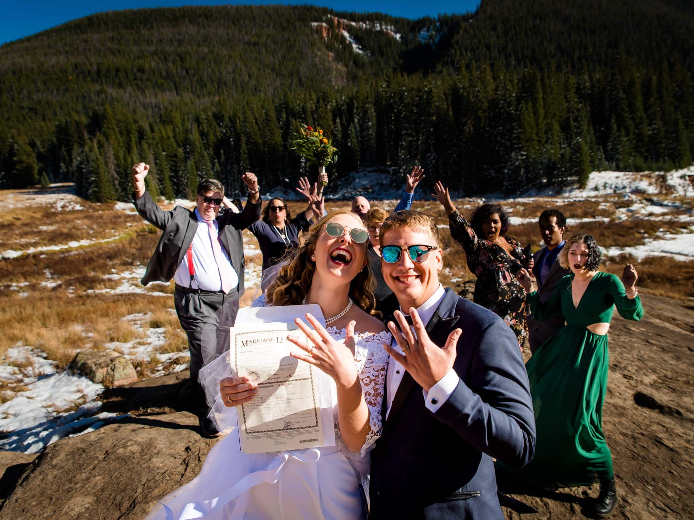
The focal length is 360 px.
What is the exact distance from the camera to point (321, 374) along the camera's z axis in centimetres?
162

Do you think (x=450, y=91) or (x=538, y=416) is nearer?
(x=538, y=416)

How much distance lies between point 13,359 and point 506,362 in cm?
885

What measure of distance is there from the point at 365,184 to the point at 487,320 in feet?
221

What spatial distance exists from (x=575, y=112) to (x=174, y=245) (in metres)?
72.2

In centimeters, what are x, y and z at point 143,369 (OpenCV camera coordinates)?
(-345, 186, 616)

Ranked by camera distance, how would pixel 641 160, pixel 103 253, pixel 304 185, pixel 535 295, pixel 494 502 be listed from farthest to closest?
pixel 641 160
pixel 103 253
pixel 304 185
pixel 535 295
pixel 494 502

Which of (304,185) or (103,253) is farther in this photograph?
(103,253)

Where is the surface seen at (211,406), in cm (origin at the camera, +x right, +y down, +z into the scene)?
(-98, 106, 262)

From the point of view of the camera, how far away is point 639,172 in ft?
164

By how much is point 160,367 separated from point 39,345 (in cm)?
320

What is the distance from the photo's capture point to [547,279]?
4289mm

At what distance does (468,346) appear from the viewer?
1435mm

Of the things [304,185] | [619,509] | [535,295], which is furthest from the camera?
[304,185]

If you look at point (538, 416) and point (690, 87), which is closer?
point (538, 416)

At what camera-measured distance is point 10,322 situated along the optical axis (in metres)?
9.32

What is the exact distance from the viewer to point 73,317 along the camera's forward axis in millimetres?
9584

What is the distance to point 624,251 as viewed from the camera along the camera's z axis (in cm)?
1768

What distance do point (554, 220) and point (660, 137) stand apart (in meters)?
70.5

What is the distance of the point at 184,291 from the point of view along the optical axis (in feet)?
13.8

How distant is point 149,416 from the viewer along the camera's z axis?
437 cm

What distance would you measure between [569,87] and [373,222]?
7467 centimetres

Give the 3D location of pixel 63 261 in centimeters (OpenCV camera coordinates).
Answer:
(-1636, 8, 2108)
